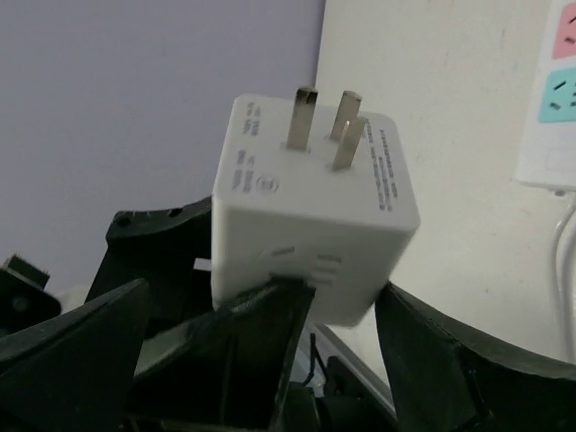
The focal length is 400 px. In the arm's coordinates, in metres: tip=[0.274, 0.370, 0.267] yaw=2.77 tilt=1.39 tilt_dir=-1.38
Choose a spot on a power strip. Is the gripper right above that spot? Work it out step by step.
Power strip: at (554, 156)
Going straight down, the gripper lands at: (260, 289)
Error right in the picture ≈ -0.043 m (measured in the arm's xy plane; from this camera angle, the point appears right of the landing spot)
Error up in the picture ≈ 0.087 m
Picture right, in the arm's axes = (cos(yaw), sin(yaw)) = (cos(2.77), sin(2.77)) = (-0.932, 0.363)
Picture up, in the arm's axes = (-sin(yaw), cos(yaw)) = (-0.363, -0.932)
Move = error right · picture right + error up · picture up = -0.043 · (-0.932, 0.363) + 0.087 · (-0.363, -0.932) = (0.008, -0.097) m
Goal = tip + move = (0.274, 0.370) + (0.008, -0.097) = (0.282, 0.273) m
Distance to move = √(0.008² + (-0.097)²) = 0.097 m
Lined up (within 0.02 m)? 0.097 ≥ 0.02, so no
